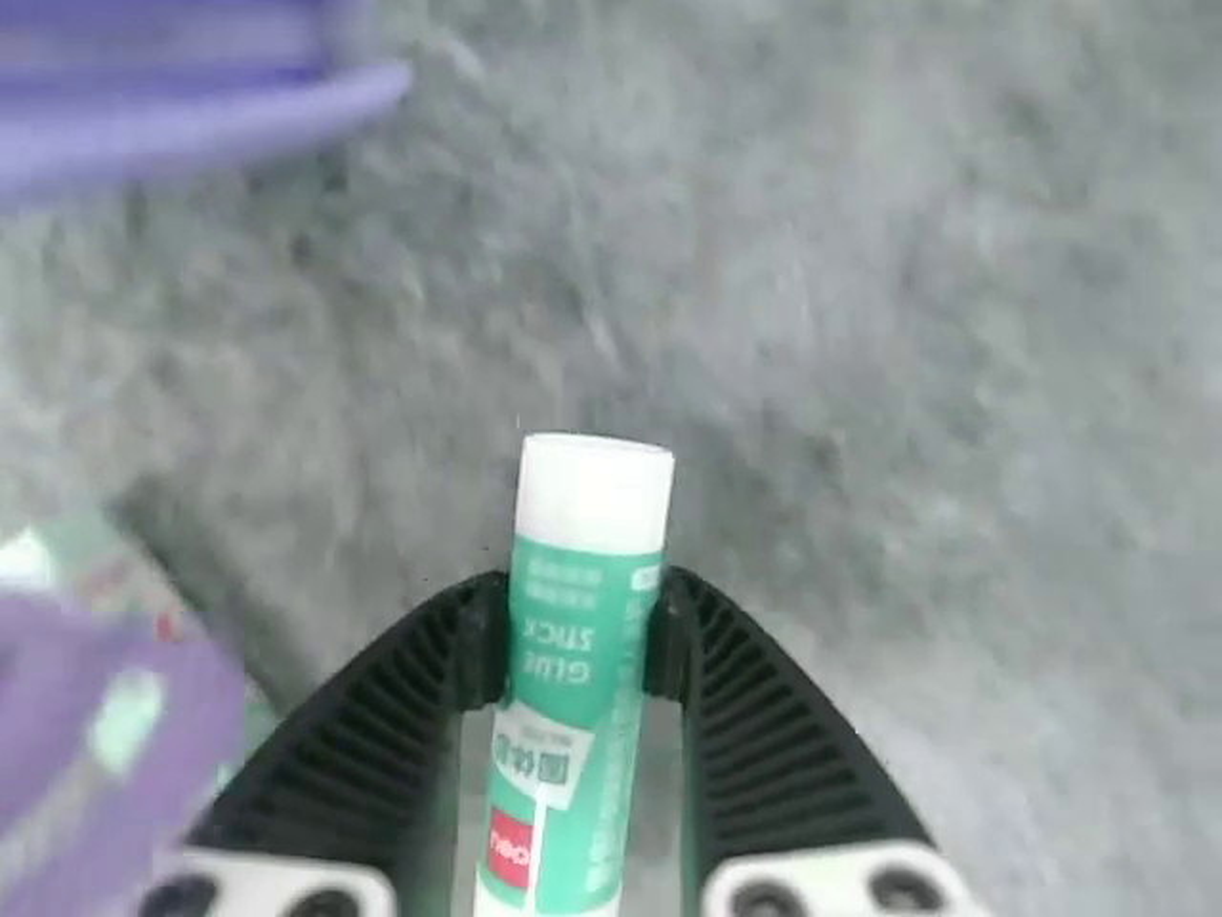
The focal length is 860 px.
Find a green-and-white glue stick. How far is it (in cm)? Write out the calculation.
Position in the image: (579, 631)
Edges: (507, 673), (643, 687)
Size in pixels = √((643 - 507)² + (687 - 673)²) = 137 px
Real size ≈ 1.9 cm
Depth = focal length × real size / size in pixels = 860 × 1.9 / 137 = 11.9 cm
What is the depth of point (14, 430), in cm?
14.2
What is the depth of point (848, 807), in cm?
8.6
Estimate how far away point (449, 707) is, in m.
0.102
